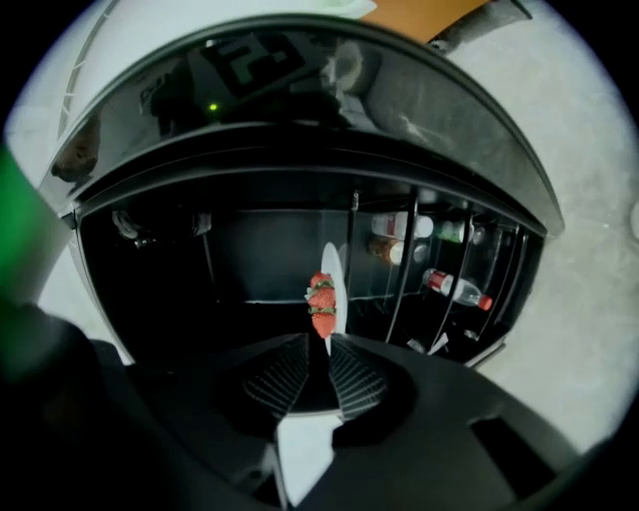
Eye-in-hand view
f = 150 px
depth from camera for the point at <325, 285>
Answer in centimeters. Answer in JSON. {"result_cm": 19.0}
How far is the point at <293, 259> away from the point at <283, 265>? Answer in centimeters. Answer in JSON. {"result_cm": 3.2}
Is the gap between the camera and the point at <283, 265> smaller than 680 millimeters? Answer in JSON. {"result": true}
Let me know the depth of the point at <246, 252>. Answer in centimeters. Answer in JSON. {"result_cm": 37.5}
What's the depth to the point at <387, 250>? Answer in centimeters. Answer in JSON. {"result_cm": 32.5}
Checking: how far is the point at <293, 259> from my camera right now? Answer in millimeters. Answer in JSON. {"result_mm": 393}
